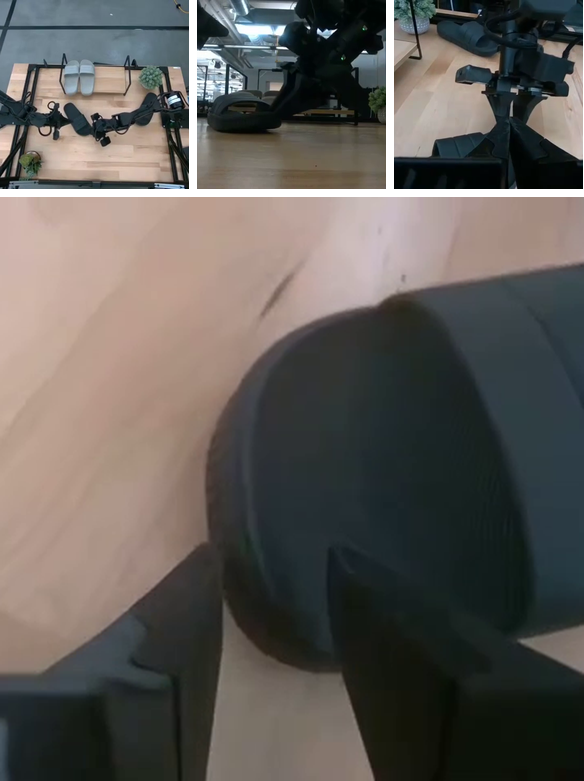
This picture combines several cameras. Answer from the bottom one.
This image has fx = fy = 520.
The side-to-side move that centers the gripper on the black slide at x=492, y=473 is 1.9 in to the right.
Counting only the direction the gripper points, the black slide at x=492, y=473 is ahead of the jaw tips by 0.3 in.
